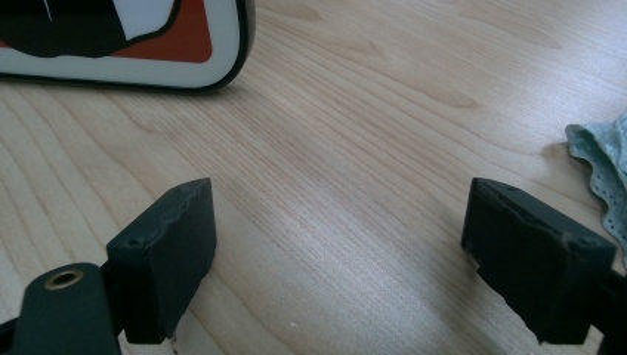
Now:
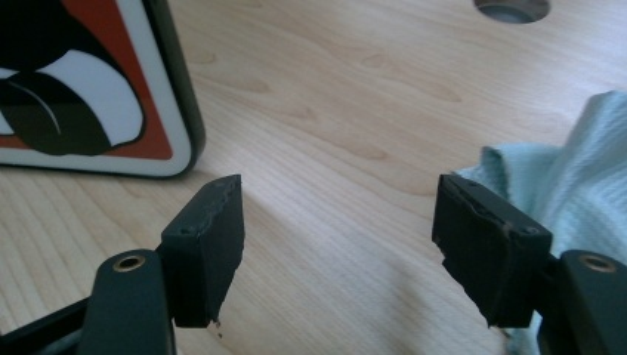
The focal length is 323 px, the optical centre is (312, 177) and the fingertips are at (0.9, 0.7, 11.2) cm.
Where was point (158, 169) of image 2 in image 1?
[189, 76]
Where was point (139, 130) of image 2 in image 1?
[168, 16]
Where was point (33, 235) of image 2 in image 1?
[1, 172]
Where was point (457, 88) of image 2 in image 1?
[555, 33]
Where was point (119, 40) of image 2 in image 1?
out of view
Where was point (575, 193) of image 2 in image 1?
out of view
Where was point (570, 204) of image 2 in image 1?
out of view
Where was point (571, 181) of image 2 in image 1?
out of view
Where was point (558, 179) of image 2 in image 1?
out of view
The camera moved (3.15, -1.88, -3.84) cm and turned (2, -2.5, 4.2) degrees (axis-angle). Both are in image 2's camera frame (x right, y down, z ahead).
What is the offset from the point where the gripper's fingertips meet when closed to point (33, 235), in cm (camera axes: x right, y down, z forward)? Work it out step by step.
In image 1: (1, 172)
Lens distortion: small
Corrected for the turn = (1, 172) rotated by (-2, 2.5, -4.2) degrees = (28, 205)
Disparity in y = 205 - 235 = -30 px
Pixels from centre = 205 - 177 = 28 px
Depth = (focal length * move down - pixels from centre * move ahead) / disparity = (323 * (-1.88) - 28 * (-3.84)) / (-30) = (-607.24 - (-107.52)) / (-30) = -499.72 / (-30) = 16.7 cm
Right of the camera ~ -14.6 cm
Down from the camera ~ 3.1 cm
Offset = (right, down, depth) - fingertips = (-14.6, 3.1, 16.7) - (0.9, 0.7, 11.2) = (-15.5, 2.4, 5.5) cm
Is that point where the fingertips would close? no
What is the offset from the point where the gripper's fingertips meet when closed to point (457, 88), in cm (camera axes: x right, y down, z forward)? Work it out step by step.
In image 1: (555, 33)
Lens distortion: small
Corrected for the turn = (555, 33) rotated by (-2, 2.5, -4.2) degrees = (562, 24)
Disparity in x = 562 - 457 = 105 px
Pixels from centre = 562 - 312 = 250 px
Depth = (focal length * move right - pixels from centre * move ahead) / disparity = (323 * 3.15 - 250 * (-3.84)) / 105 = (1017.45 - (-960)) / 105 = 1977.45 / 105 = 18.8 cm
Right of the camera = (x - centre x) * depth / focal length = (457 - 312) * 18.8 / 323 = 8.4 cm
Down from the camera = (y - centre y) * depth / focal length = (88 - 177) * 18.8 / 323 = -5.2 cm
Offset = (right, down, depth) - fingertips = (8.4, -5.2, 18.8) - (0.9, 0.7, 11.2) = (7.5, -5.9, 7.6) cm
Is that point where the fingertips would close? no
